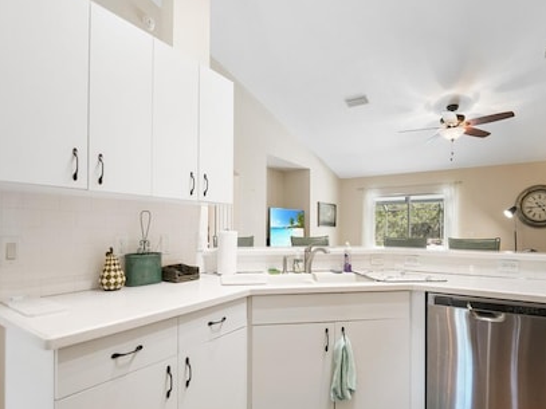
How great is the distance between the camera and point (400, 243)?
3005mm

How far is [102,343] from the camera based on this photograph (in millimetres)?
1043

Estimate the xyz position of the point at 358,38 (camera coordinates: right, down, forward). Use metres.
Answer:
(0.86, -1.66, 3.43)

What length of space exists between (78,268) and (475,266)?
254cm

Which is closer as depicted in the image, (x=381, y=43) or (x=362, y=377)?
(x=362, y=377)

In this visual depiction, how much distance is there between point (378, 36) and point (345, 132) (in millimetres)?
2150

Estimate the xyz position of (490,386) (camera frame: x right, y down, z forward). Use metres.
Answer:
(1.11, 0.94, 1.61)

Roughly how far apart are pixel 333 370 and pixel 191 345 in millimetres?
846

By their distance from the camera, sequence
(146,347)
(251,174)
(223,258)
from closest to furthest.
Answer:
(146,347) < (223,258) < (251,174)

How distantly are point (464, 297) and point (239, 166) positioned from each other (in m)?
3.47

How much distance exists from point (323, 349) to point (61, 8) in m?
1.97

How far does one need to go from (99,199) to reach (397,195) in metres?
6.54

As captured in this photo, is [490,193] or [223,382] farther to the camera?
[490,193]

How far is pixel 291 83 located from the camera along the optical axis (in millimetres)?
4407

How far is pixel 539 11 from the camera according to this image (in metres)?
2.90

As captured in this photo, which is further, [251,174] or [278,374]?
[251,174]

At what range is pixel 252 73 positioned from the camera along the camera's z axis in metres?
4.38

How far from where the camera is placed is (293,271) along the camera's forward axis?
92.0 inches

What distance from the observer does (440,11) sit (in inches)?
118

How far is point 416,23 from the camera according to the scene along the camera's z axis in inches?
124

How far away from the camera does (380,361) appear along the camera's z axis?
1.78 meters

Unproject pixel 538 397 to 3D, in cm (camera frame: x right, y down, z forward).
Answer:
(128, 94, 152)

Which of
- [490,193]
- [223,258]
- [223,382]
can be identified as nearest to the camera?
[223,382]
